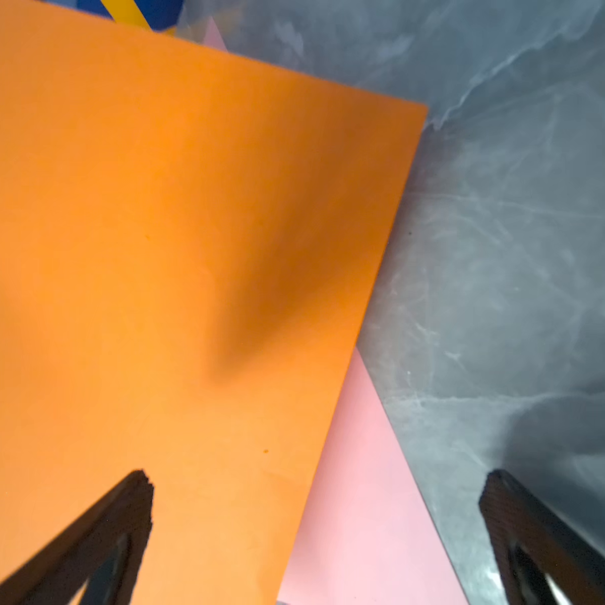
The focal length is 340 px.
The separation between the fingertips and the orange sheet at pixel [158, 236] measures 9.4 centimetres.
